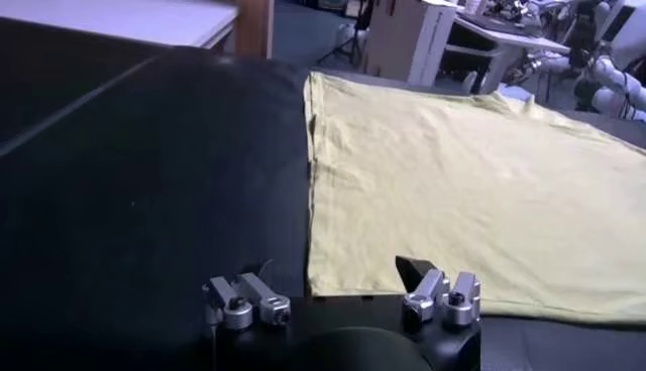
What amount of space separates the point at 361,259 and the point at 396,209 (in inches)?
3.18

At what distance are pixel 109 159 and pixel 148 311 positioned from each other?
0.184 metres

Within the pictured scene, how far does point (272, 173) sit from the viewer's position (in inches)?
13.76

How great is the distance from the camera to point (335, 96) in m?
0.538

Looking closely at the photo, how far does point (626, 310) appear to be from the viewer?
26.9 cm

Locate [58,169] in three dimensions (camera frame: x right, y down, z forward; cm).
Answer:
(-24.2, -1.5, 30.0)

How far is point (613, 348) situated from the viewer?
24.0 cm

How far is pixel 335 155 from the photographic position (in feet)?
1.289

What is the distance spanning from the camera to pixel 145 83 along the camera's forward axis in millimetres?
479

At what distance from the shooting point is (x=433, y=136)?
1.575 feet

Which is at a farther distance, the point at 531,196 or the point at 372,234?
the point at 531,196

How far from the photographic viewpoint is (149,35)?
0.677 metres

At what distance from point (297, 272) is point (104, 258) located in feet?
0.454

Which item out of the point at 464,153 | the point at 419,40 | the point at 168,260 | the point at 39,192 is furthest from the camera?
the point at 419,40

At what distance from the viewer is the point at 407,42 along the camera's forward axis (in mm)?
1286

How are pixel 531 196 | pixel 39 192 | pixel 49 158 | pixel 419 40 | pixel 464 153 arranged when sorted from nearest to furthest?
1. pixel 39 192
2. pixel 49 158
3. pixel 531 196
4. pixel 464 153
5. pixel 419 40

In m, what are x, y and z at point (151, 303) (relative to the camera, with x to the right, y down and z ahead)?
(-0.112, 0.076, 0.215)

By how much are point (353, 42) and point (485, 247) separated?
362.0cm

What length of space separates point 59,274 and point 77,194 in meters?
0.086

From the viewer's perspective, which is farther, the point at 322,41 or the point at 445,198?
the point at 322,41

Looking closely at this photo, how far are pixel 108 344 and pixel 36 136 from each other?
26.3cm

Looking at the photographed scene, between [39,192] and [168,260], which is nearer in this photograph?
[168,260]

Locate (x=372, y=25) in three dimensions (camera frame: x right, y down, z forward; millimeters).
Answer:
(258, -834, 1712)
